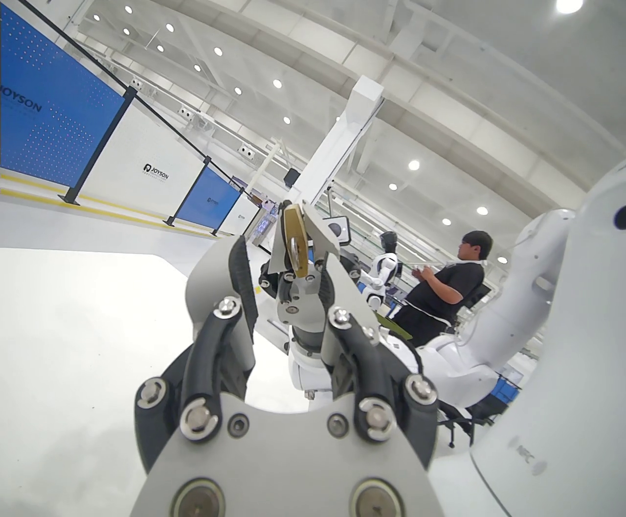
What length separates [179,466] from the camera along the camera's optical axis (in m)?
0.053

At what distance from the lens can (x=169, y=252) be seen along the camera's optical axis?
249.2 centimetres

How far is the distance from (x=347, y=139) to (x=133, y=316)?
3.793 metres

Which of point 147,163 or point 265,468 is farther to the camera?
point 147,163

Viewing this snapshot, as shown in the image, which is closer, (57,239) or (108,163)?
(57,239)

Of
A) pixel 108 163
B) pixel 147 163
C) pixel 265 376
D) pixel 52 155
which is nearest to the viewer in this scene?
pixel 265 376

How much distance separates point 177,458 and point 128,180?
312.3cm

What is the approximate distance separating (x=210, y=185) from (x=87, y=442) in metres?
3.936

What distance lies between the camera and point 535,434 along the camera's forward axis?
0.170 m

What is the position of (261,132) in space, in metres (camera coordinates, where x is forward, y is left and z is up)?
(5.773, 0.853, 3.216)

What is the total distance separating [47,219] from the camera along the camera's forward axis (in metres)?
1.515

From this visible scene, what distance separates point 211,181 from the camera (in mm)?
3650

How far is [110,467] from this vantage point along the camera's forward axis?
20.8cm

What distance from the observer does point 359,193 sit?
6.024 metres

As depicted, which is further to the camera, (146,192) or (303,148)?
(303,148)

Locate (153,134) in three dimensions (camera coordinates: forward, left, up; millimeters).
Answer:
(2371, 1490, 1322)

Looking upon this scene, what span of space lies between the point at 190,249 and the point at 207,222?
141.5 cm

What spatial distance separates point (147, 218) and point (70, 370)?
10.572 ft

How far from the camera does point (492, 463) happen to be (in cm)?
19.0

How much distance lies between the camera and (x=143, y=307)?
45.9 centimetres

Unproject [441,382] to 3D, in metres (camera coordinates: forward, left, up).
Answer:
(0.372, -0.239, -0.199)

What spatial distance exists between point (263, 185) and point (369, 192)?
2.740 metres

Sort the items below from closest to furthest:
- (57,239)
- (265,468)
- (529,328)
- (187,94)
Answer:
(265,468)
(529,328)
(57,239)
(187,94)
